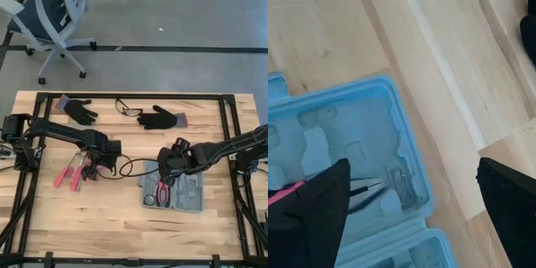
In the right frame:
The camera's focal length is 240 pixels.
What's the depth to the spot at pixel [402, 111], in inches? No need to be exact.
That's 8 in.

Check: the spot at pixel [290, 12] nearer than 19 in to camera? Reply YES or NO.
YES

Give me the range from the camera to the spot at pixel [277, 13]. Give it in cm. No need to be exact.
Depth: 21 cm.

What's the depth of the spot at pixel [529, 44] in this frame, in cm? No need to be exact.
Depth: 25 cm.

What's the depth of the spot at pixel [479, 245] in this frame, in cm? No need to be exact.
22 cm or so.

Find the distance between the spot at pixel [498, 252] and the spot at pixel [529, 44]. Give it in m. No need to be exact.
I'd say 0.21 m.

